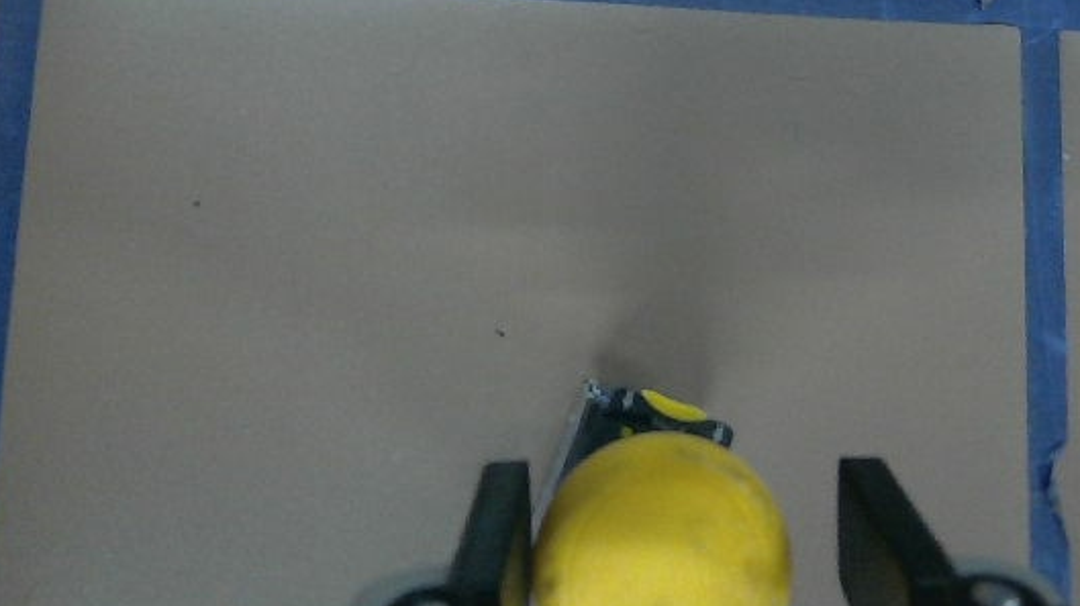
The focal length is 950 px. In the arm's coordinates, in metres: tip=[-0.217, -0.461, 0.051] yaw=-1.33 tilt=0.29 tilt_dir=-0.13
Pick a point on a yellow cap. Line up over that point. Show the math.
Yellow cap: at (664, 541)
Going straight down, the gripper lands at: (682, 515)
Offset right in the image ≈ -0.006 m
Offset up in the image ≈ -0.001 m
Image right, in the arm's axes = (cos(yaw), sin(yaw)) = (cos(-1.33), sin(-1.33)) = (0.238, -0.971)
Image up, in the arm's axes = (-sin(yaw), cos(yaw)) = (0.971, 0.238)
Move = offset right * image right + offset up * image up = -0.006 * (0.238, -0.971) + (-0.001) * (0.971, 0.238) = (-0.002, 0.006) m
Target = tip + move = (-0.217, -0.461) + (-0.002, 0.006) = (-0.219, -0.455) m
Distance to move = sqrt((-0.002)^2 + 0.006^2) = 0.006 m
Already lined up (within 0.02 m)? 0.006 < 0.02, so yes
